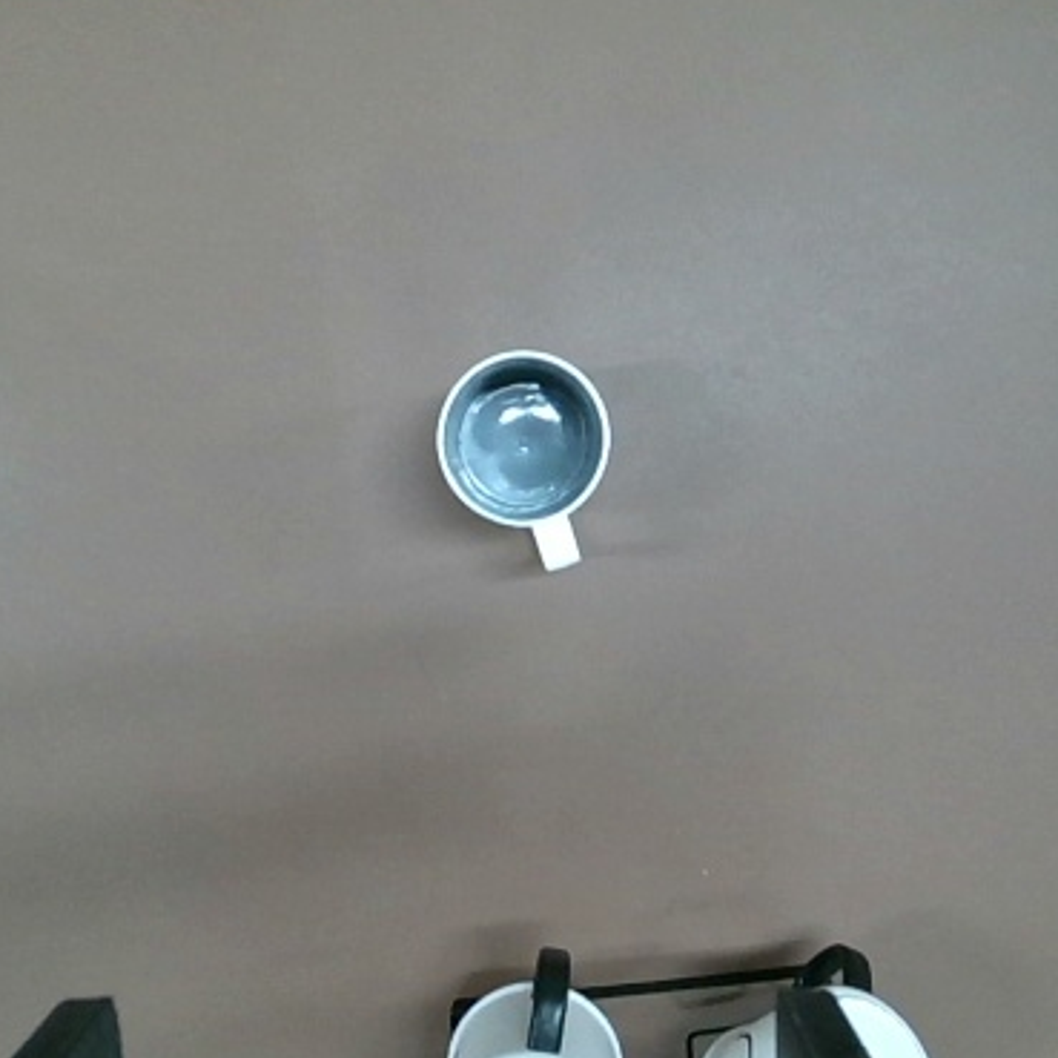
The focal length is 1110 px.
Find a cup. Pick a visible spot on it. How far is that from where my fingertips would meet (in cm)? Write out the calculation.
Where the fingertips would meet: pixel (450, 1013), depth ≈ 16.4 cm
Cup: pixel (526, 425), depth ≈ 60.5 cm
Ahead = object depth - fingertip depth = 60.5 - 16.4 = 44.1 cm
Right of the fingertips ≈ 1.2 cm
Down from the fingertips ≈ -16.0 cm
Straight-line distance = √(ahead² + right² + down²) = √(44.1² + 1.2² + (-16.0)²) = 46.9 cm
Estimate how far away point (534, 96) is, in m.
0.593
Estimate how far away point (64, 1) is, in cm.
59.1
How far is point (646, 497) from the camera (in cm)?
62.1
